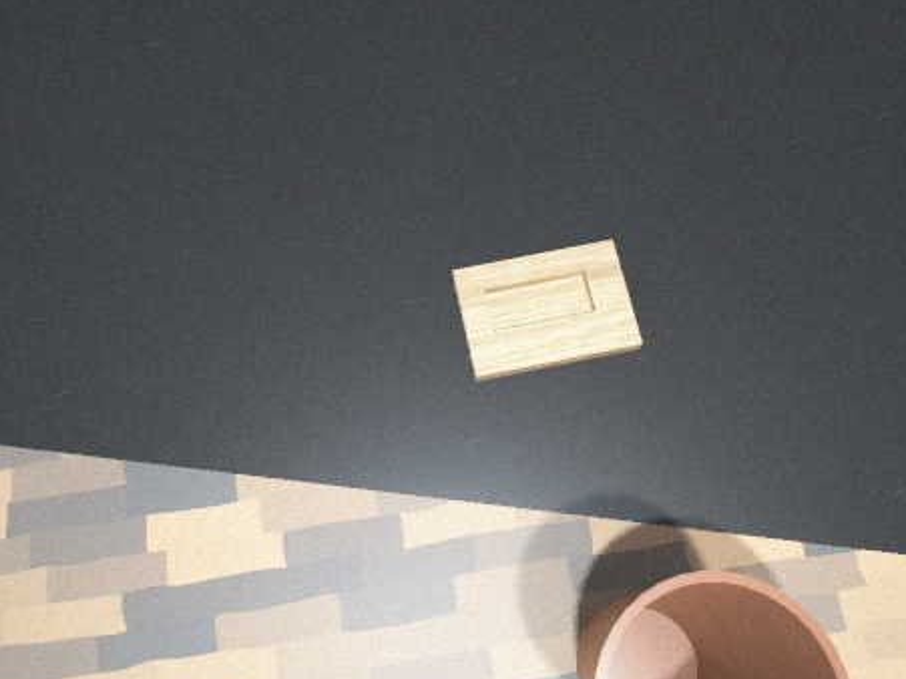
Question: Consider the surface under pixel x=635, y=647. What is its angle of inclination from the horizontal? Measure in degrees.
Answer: about 0°

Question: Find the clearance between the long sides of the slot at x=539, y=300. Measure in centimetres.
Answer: about 1.9 centimetres

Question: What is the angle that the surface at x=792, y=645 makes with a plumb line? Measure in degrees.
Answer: about 6°

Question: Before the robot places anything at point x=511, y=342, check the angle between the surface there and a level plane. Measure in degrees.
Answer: about 0°

